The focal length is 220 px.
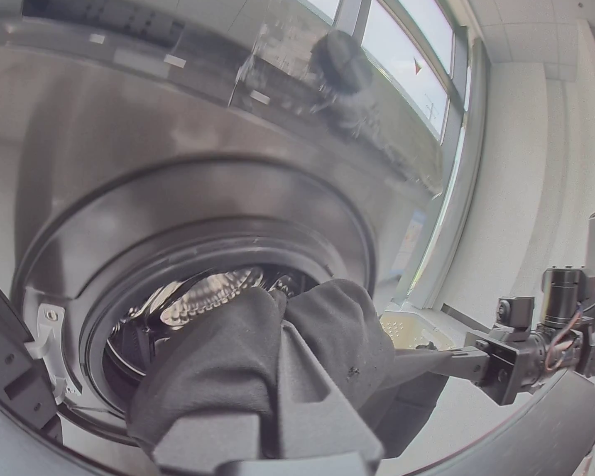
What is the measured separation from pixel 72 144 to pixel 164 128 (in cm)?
6.0

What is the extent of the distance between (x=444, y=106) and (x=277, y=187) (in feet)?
7.179

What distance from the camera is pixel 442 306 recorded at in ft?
6.492

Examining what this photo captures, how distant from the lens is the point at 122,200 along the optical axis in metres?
0.112

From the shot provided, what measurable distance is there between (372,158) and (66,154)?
263 mm

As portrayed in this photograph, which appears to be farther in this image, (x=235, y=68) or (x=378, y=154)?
(x=378, y=154)

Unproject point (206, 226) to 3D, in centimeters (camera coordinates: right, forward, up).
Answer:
(-7.0, 15.8, 0.8)

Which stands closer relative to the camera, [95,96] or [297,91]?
[95,96]

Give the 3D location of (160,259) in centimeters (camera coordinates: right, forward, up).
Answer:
(-10.2, 14.3, -1.9)

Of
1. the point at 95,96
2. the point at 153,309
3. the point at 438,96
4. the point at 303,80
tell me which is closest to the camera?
the point at 95,96

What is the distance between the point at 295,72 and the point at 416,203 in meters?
0.279

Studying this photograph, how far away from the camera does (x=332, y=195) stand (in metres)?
0.214

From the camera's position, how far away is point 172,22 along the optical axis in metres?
0.074

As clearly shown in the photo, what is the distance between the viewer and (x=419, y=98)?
126.1cm

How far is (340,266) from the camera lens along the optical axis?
27.5cm

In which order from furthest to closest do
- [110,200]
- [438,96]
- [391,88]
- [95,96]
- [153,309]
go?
[438,96]
[153,309]
[391,88]
[110,200]
[95,96]

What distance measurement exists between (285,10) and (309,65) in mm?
52

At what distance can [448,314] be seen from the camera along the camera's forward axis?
1.944m

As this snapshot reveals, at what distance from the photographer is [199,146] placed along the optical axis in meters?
0.124

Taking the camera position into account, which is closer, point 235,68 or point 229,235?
point 235,68

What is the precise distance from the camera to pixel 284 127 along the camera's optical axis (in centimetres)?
15.1

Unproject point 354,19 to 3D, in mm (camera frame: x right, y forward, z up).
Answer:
(301, 664, 945)

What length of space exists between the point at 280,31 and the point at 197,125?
0.097 m
